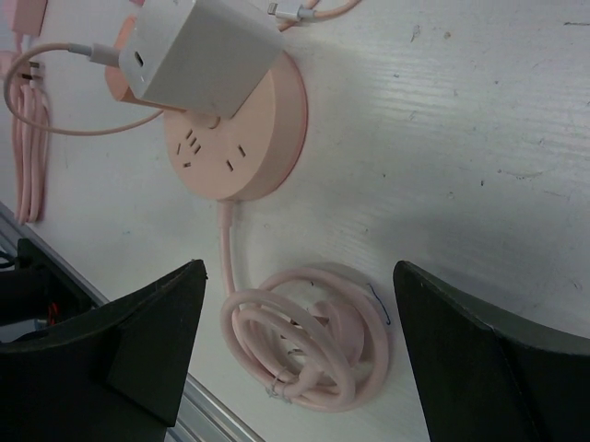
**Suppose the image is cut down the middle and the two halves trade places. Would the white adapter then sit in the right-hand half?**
Yes

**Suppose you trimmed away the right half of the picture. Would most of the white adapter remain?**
Yes

